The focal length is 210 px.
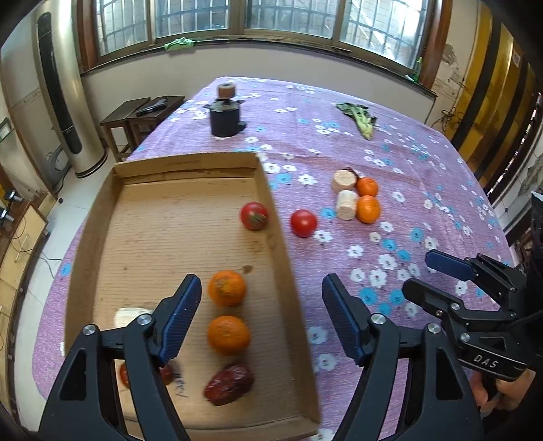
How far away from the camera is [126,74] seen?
1.027 meters

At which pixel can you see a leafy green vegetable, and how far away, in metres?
(360, 119), 0.421 metres

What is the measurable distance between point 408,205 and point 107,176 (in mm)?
448

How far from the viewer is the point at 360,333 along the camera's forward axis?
6.7 cm

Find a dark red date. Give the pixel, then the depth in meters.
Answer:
(229,384), 0.119 meters

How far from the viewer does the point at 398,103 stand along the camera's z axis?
101.4cm

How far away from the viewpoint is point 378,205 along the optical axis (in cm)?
24.0

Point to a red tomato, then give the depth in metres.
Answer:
[303,222], 0.222 metres

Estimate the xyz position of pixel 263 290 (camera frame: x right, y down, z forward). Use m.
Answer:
(0.002, 0.065, 0.193)

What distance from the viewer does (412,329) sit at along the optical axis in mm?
66

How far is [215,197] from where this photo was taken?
10.04 inches

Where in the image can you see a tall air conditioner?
(64, 102)

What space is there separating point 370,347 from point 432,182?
45.1 centimetres

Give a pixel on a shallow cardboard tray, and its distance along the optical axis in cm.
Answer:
(102,210), 19.8 cm

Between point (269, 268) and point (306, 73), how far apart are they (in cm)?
128.4

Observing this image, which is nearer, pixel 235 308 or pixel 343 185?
pixel 235 308

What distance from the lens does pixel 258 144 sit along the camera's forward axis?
1.114 feet

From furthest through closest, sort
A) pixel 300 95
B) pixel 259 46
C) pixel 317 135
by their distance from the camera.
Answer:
pixel 259 46
pixel 300 95
pixel 317 135

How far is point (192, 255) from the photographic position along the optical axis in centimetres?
20.4

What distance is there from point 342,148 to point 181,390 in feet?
1.400

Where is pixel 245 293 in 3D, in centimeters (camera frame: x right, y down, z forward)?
(-1.4, 6.1, 17.3)

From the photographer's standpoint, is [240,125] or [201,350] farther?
[240,125]

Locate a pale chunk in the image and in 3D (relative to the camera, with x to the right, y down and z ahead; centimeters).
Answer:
[127,315], at (-10.3, 7.3, 12.6)
